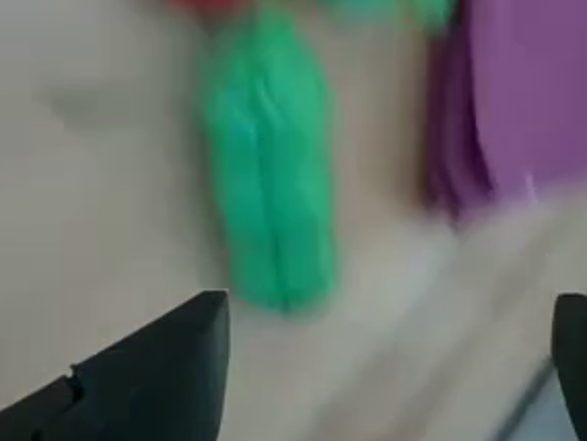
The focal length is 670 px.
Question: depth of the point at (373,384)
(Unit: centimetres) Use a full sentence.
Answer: The point at (373,384) appears at a camera distance of 27.2 cm.

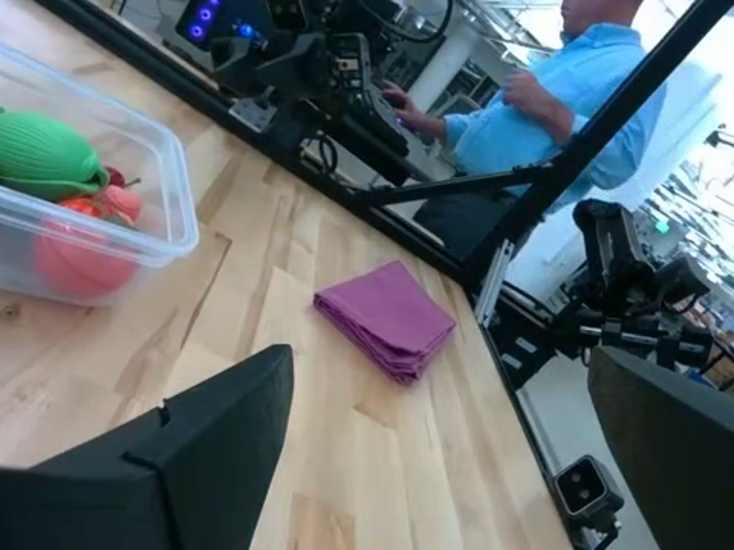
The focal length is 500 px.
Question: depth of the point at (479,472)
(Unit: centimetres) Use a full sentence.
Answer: The point at (479,472) appears at a camera distance of 44.2 cm.

